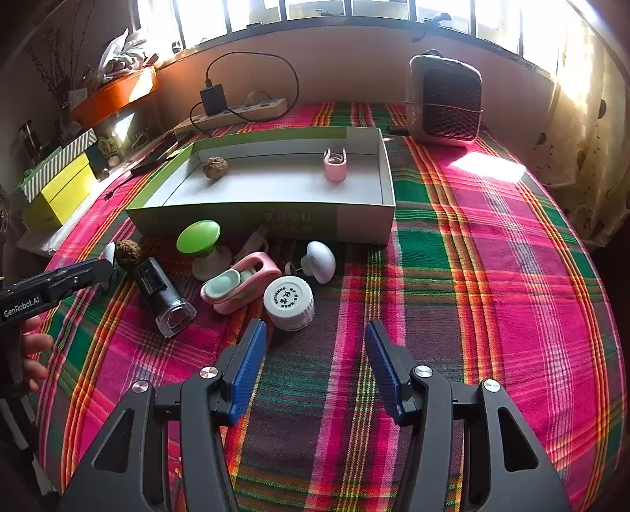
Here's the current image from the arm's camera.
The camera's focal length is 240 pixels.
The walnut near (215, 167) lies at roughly 23.9 cm from the camera.
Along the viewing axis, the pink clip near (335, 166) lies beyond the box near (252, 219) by 4.5 cm.
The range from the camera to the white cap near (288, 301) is 12.8 cm.
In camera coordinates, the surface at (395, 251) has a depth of 16.6 cm.
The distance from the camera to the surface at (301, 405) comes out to 10.8 cm.
